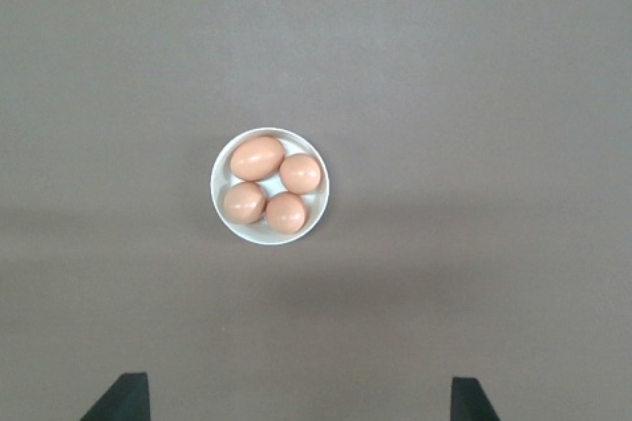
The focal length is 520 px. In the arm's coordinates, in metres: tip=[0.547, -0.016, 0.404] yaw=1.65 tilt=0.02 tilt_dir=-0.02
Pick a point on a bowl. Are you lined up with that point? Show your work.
Bowl: at (258, 233)
Going straight down, the gripper lands at: (325, 210)
Error right in the image ~ -0.070 m
Error up in the image ~ -0.023 m
Image right, in the arm's axes = (cos(yaw), sin(yaw)) = (cos(1.65), sin(1.65)) = (-0.079, 0.997)
Image up, in the arm's axes = (-sin(yaw), cos(yaw)) = (-0.997, -0.079)
Move = error right * image right + error up * image up = -0.070 * (-0.079, 0.997) + (-0.023) * (-0.997, -0.079) = (0.028, -0.068) m
Goal = tip + move = (0.547, -0.016) + (0.028, -0.068) = (0.575, -0.084) m
Distance to move = sqrt(0.028**2 + (-0.068)**2) = 0.074 m
Lined up (within 0.02 m)? 0.074 >= 0.02, so no
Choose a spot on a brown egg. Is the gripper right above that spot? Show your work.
Brown egg: at (287, 211)
Going straight down, the gripper lands at: (325, 210)
Error right in the image ~ -0.038 m
Error up in the image ~ 0.001 m
Image right, in the arm's axes = (cos(yaw), sin(yaw)) = (cos(1.65), sin(1.65)) = (-0.079, 0.997)
Image up, in the arm's axes = (-sin(yaw), cos(yaw)) = (-0.997, -0.079)
Move = error right * image right + error up * image up = -0.038 * (-0.079, 0.997) + 0.001 * (-0.997, -0.079) = (0.002, -0.038) m
Goal = tip + move = (0.547, -0.016) + (0.002, -0.038) = (0.549, -0.054) m
Distance to move = sqrt(0.002**2 + (-0.038)**2) = 0.038 m
Lined up (within 0.02 m)? 0.038 >= 0.02, so no
